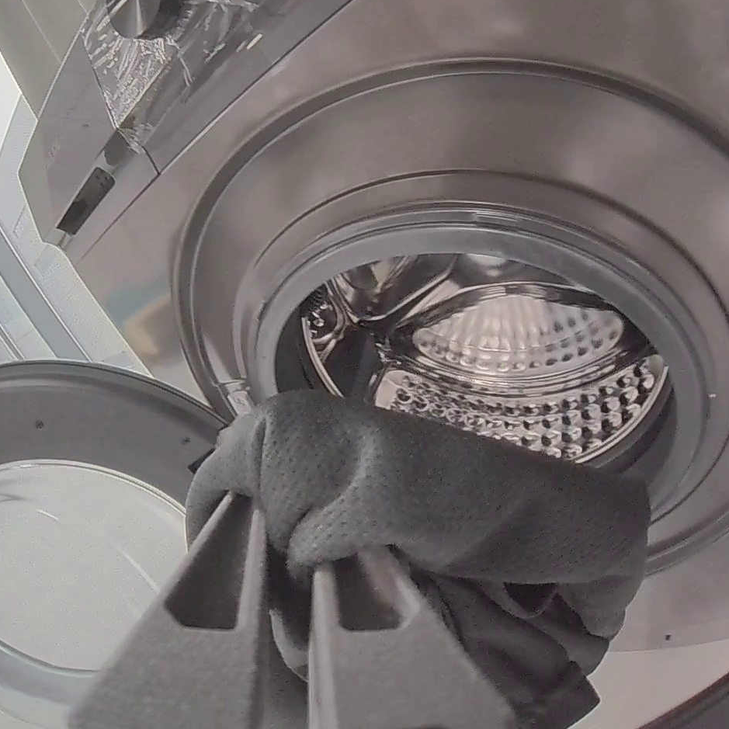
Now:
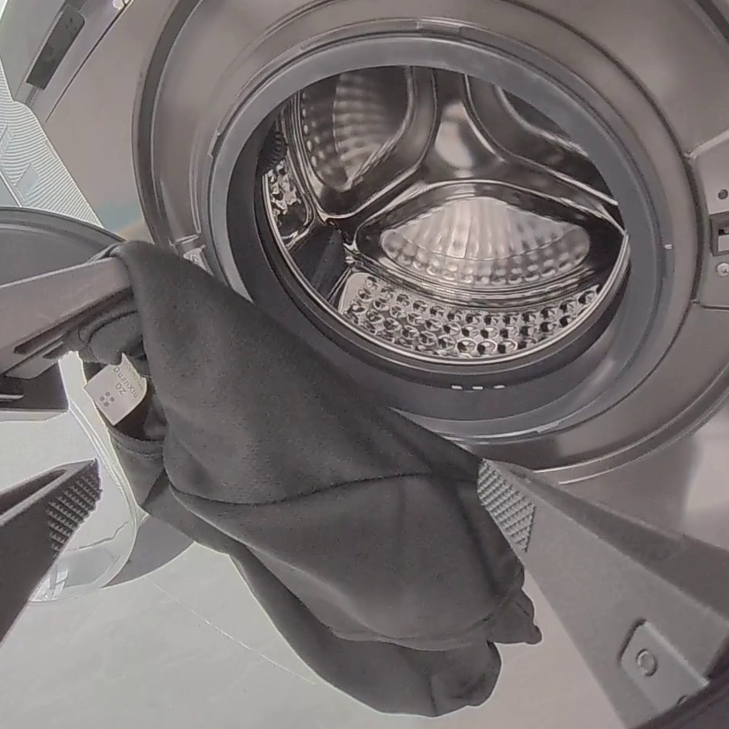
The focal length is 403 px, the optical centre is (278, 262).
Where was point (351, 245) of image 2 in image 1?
[384, 345]
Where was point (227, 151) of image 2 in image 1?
[273, 317]
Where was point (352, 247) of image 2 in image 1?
[385, 347]
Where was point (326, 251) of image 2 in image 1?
[360, 355]
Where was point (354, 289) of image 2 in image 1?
[391, 387]
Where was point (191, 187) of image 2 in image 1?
[235, 339]
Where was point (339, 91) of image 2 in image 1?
hidden
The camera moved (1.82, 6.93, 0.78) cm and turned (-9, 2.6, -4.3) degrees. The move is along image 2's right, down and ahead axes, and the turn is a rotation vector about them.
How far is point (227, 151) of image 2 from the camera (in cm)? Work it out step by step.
Match in image 1: (273, 317)
Lens distortion: small
With the camera's turn undone = (273, 317) rotated by (9, -2.6, 4.3) degrees = (253, 252)
Parallax in y = 252 - 151 = 101 px
Pixels from centre = 252 - 262 = -10 px
Depth = (focal length * move down - pixels from centre * move ahead) / parallax = (403 * 6.93 - (-10) * 0.78) / 101 = (2792.79 - (-7.8)) / 101 = 2800.59 / 101 = 27.7 cm
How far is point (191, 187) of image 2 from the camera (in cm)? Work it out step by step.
Match in image 1: (235, 339)
Lens distortion: small
With the camera's turn undone = (235, 339) rotated by (9, -2.6, 4.3) degrees = (214, 271)
Parallax in y = 271 - 187 = 84 px
Pixels from centre = 271 - 262 = 9 px
Depth = (focal length * move down - pixels from centre * move ahead) / parallax = (403 * 6.93 - 9 * 0.78) / 84 = (2792.79 - 7.02) / 84 = 2785.77 / 84 = 33.2 cm
